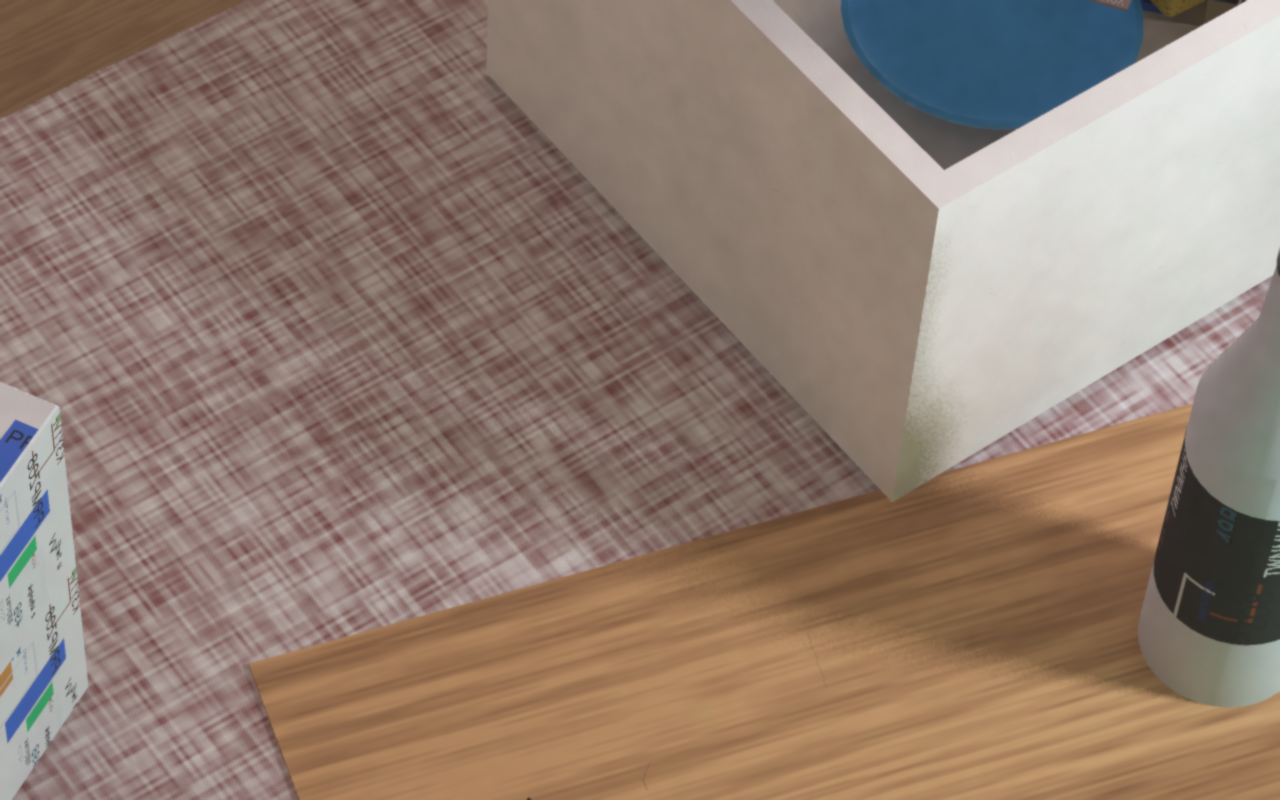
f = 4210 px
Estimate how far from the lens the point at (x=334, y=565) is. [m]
1.54 m
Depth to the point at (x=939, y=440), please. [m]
1.56 m
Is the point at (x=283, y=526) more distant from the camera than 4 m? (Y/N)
N
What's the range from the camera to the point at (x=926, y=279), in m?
1.46 m
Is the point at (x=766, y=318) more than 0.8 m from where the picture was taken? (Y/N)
Y
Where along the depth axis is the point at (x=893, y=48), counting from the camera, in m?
1.69 m
